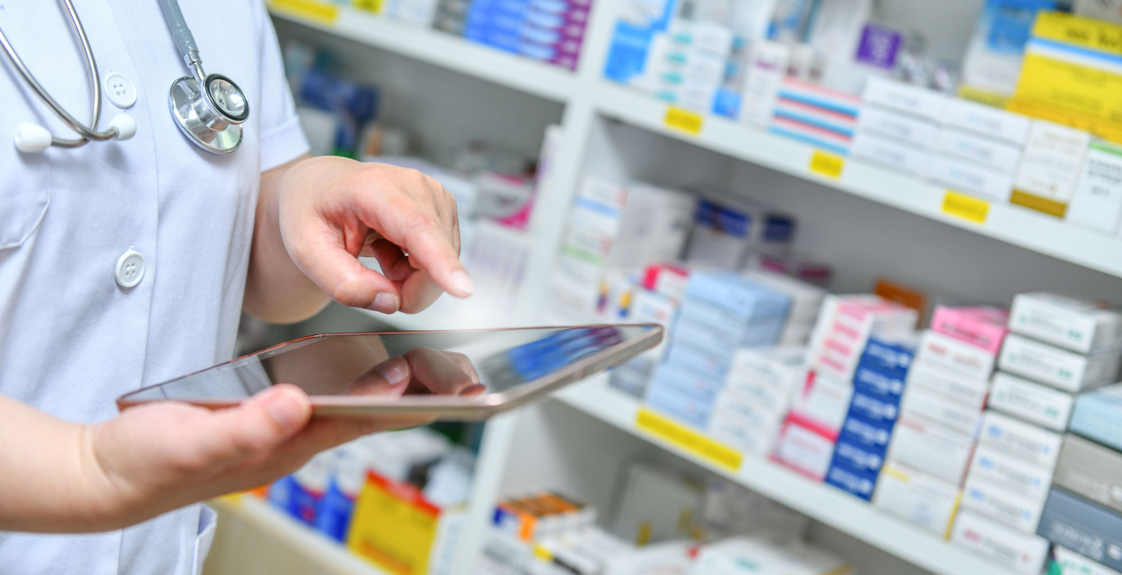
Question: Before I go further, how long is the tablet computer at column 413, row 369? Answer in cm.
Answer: Roughly 26.0 centimeters.

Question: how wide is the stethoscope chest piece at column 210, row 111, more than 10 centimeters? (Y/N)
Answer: N.

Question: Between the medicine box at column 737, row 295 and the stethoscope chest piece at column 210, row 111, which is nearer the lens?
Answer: The stethoscope chest piece is nearer the lens.

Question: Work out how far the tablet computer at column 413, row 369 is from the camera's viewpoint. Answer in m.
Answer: 0.655 meters from the camera.

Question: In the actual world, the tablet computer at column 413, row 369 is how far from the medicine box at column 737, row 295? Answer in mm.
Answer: 530 millimeters or so.

